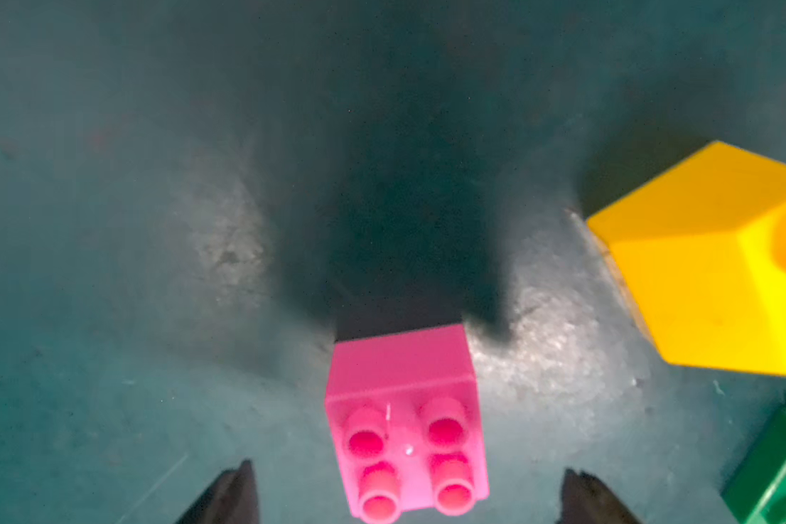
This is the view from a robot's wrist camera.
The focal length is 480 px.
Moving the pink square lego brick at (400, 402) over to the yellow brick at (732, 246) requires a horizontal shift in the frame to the right.
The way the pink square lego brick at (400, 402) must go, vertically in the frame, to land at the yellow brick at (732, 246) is up.
